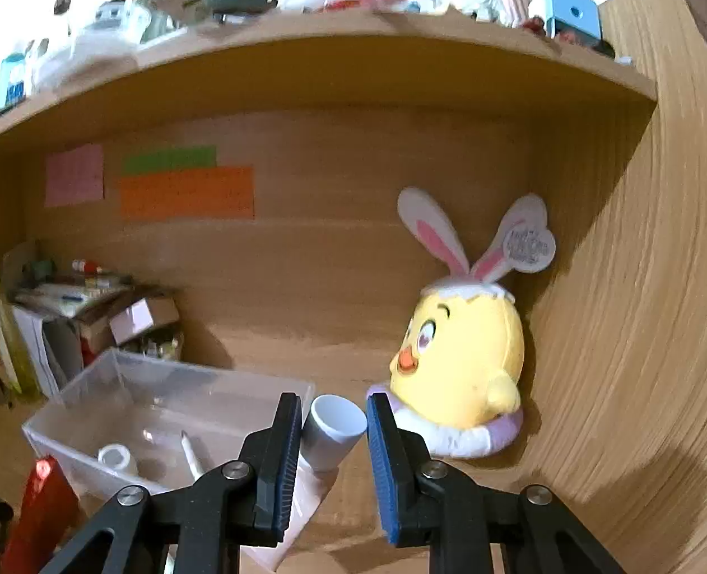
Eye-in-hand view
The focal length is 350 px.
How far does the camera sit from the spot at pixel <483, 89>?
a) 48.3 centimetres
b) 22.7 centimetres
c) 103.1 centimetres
b)
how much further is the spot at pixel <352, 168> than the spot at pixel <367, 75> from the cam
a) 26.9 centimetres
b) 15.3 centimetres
b)
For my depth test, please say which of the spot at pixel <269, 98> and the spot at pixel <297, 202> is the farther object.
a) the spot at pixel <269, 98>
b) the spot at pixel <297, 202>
b)
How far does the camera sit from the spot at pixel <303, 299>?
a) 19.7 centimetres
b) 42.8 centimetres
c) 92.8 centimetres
b)
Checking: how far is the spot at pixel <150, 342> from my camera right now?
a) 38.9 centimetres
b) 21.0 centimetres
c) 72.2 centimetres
a)
